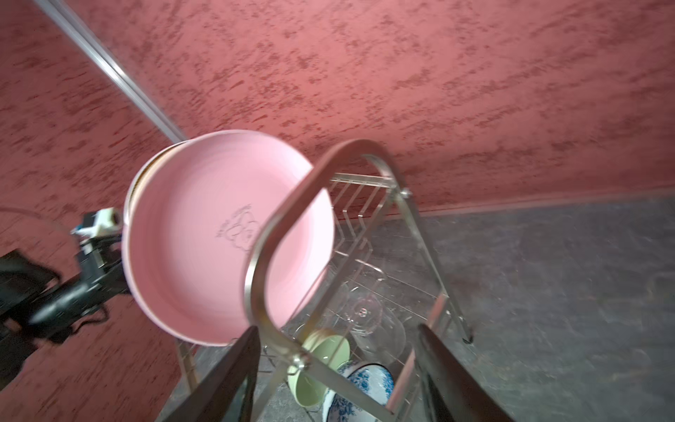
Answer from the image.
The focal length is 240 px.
> is the spot at (x=499, y=301) behind the spot at (x=227, y=291) depth-wise
Write 1 for yes and 0 for no.
1
> How much distance separates the camera from the spot at (x=371, y=93), in cm? Number only.
47.8
> Tell me if the spot at (x=58, y=354) is beyond 20 cm from the camera. Write 1 for yes and 0 for no.
1
> the spot at (x=480, y=249) vs the spot at (x=529, y=339), which is further away
spot at (x=480, y=249)
